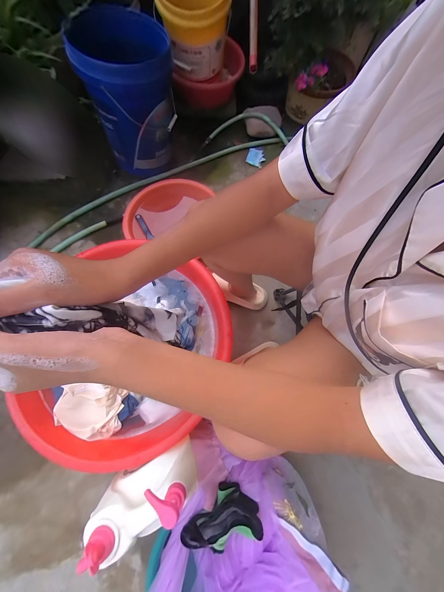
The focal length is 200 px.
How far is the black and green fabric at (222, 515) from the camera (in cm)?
42.6
